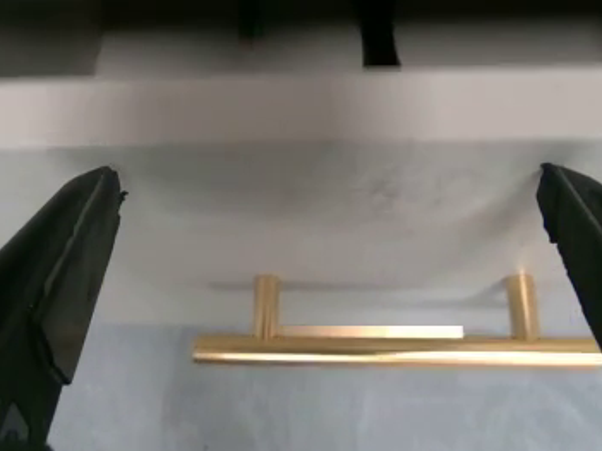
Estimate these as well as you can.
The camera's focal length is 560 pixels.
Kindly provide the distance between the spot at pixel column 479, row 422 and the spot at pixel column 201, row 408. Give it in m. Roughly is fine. Approx. 0.27 metres
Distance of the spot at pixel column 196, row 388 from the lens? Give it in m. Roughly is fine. Approx. 0.57 metres
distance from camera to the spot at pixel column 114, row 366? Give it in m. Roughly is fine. Approx. 0.58 metres
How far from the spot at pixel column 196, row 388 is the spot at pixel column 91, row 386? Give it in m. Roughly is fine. Approx. 0.11 metres
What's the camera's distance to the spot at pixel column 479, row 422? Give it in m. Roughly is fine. Approx. 0.54 metres
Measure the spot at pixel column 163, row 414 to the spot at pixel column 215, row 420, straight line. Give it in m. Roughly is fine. Approx. 0.05 metres
